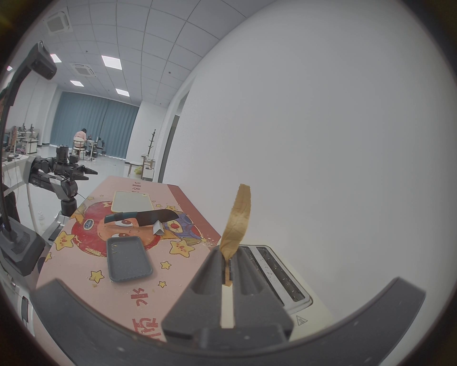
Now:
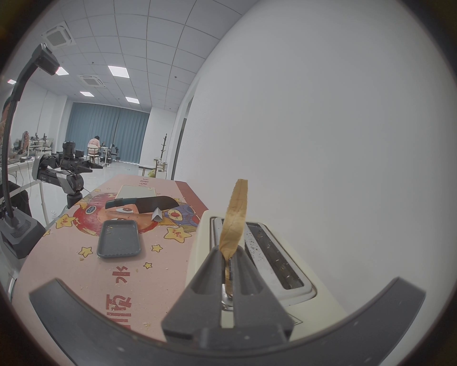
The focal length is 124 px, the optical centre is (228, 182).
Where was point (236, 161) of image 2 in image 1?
[236, 177]
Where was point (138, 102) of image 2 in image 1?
[128, 95]
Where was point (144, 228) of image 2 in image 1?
[148, 244]
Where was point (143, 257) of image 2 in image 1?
[155, 276]
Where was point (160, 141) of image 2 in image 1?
[147, 137]
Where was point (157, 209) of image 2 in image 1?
[158, 222]
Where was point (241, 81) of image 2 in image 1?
[243, 93]
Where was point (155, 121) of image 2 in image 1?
[144, 115]
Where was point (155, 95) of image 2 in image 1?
[146, 89]
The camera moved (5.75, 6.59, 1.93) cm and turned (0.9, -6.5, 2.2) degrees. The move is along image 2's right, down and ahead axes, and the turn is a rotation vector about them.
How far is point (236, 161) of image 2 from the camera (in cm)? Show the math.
Match in image 1: (236, 177)
Lens distortion: small
With the camera's turn undone = (236, 177) rotated by (-0.9, 6.5, -2.2) degrees = (250, 178)
Disparity in y = 178 - 161 = 17 px
Pixels from centre = 178 - 182 = -4 px
Depth = (focal length * move down - pixels from centre * move ahead) / disparity = (124 * 6.59 - (-4) * 1.93) / 17 = (817.16 - (-7.72)) / 17 = 824.88 / 17 = 48.5 cm
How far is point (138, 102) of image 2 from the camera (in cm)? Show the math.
Match in image 1: (128, 95)
Lens distortion: too large to triangulate
Depth ~ 371.9 cm
